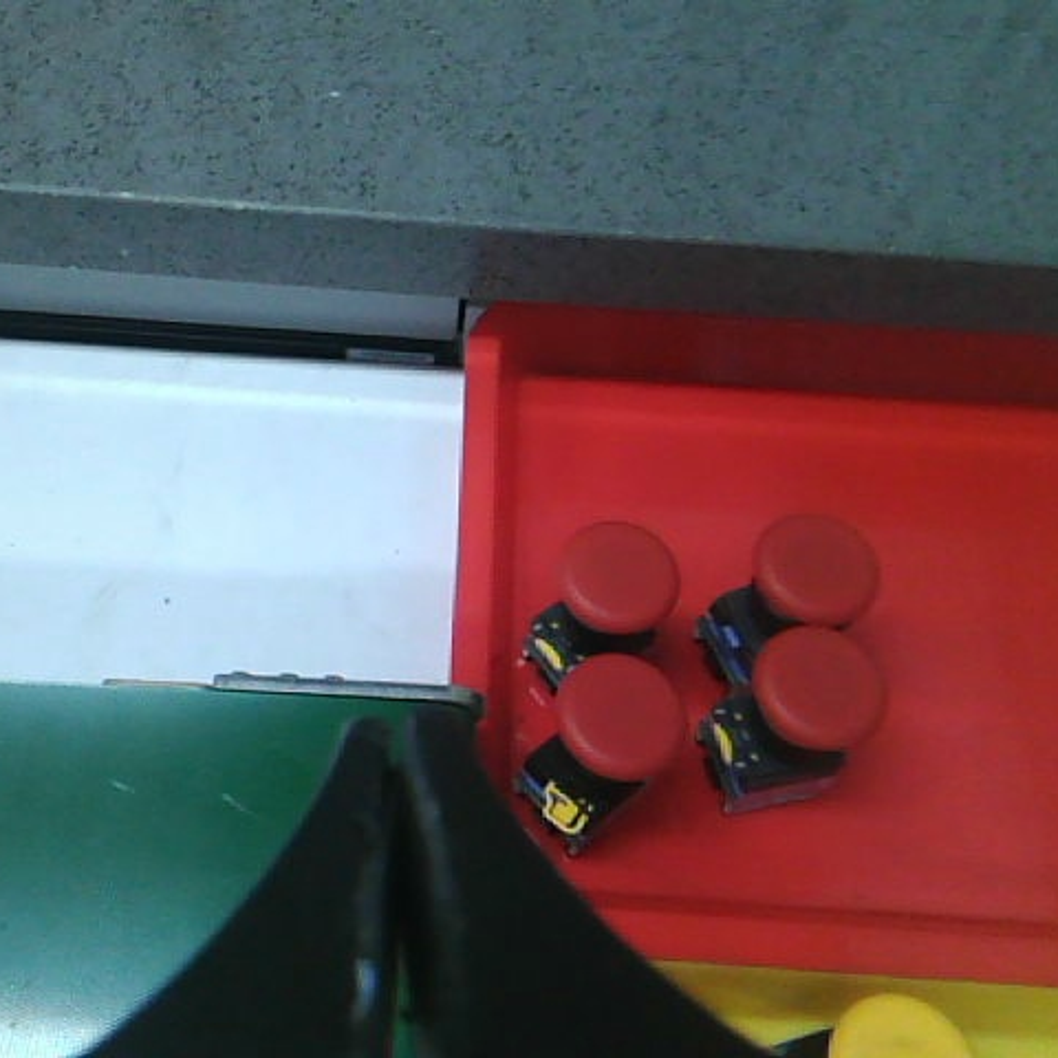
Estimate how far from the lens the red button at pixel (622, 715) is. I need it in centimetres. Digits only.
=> 31.0
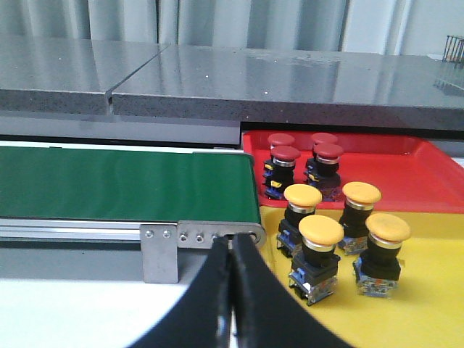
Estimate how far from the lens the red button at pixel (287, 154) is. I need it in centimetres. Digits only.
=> 45.1
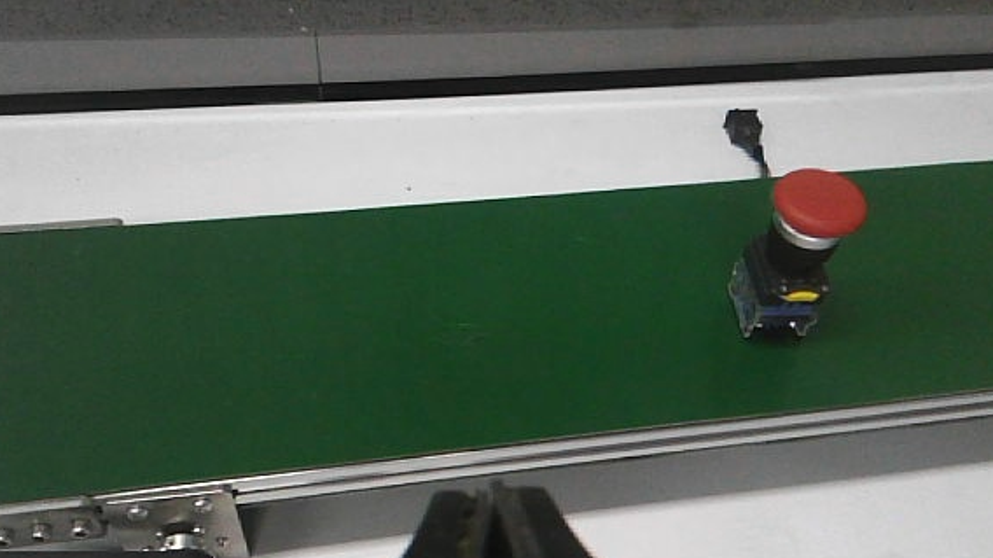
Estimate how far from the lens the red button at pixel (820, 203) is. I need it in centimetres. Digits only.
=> 34.0
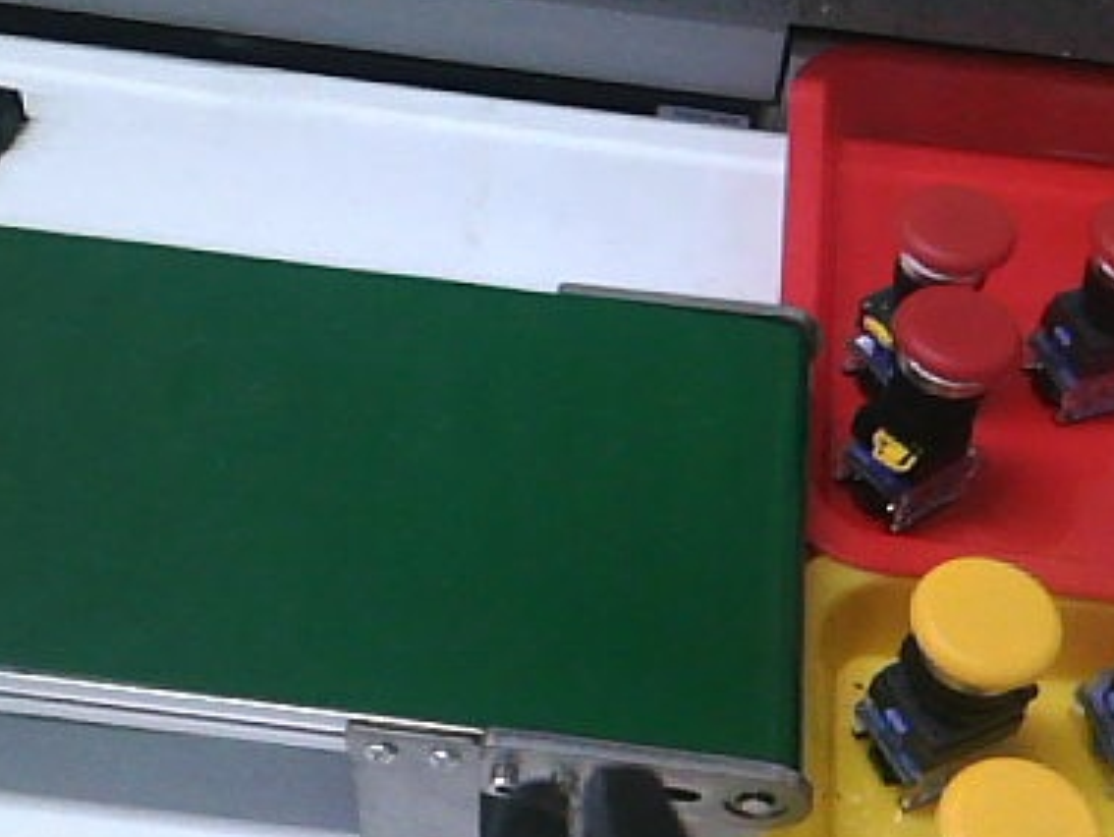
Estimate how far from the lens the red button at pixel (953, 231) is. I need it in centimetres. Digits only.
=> 45.2
